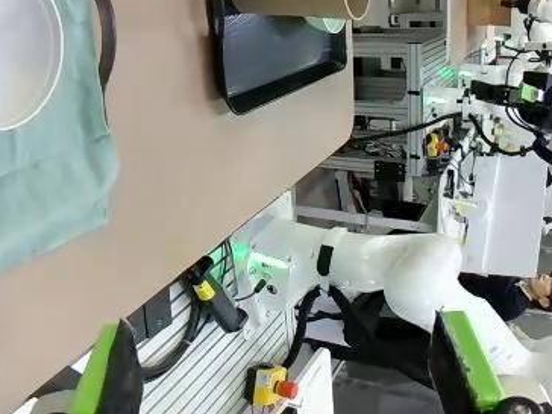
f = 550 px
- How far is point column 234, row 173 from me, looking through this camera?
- 73.1 cm
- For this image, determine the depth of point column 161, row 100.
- 58.2 cm
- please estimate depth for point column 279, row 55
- 79.3 cm
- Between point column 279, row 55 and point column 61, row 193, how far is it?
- 44.2 cm
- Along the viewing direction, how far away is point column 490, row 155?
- 255.7 cm
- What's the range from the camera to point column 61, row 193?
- 45.6 cm
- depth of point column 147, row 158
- 57.7 cm
